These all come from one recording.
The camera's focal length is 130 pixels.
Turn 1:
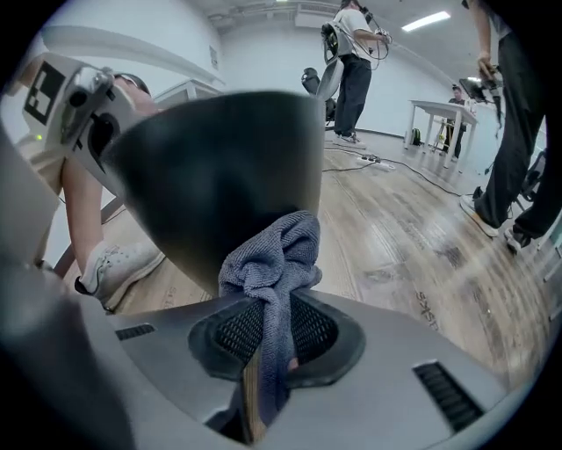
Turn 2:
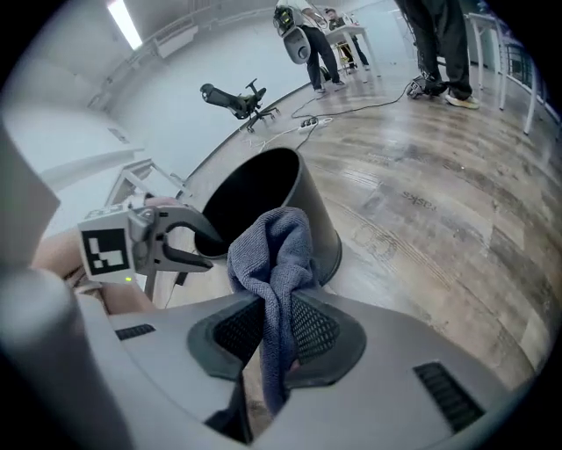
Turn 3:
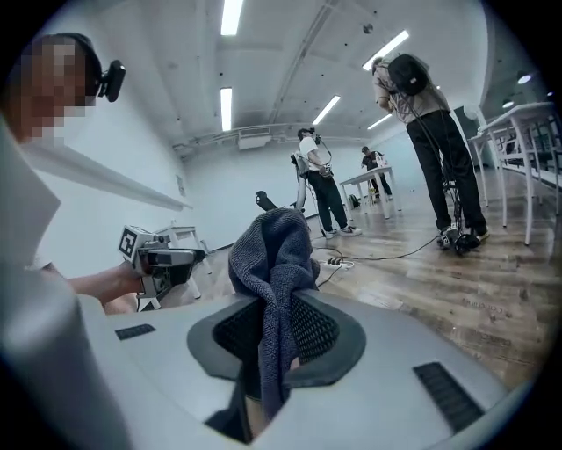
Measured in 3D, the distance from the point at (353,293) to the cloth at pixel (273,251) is 80.5 cm.
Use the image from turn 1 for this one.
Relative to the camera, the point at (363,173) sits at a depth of 59.5 cm.
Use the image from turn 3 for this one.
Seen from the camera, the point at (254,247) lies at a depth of 10.0 cm.
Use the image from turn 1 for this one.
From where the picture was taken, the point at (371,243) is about 27.5 cm away.
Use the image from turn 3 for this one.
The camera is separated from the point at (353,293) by 66.2 cm.
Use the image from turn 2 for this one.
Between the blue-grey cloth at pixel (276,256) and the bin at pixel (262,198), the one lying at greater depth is the bin.
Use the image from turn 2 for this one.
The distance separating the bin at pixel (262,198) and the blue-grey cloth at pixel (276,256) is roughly 19.9 cm.
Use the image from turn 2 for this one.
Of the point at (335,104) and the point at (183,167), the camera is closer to the point at (335,104).
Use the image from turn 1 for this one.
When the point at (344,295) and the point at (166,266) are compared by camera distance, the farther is the point at (166,266).
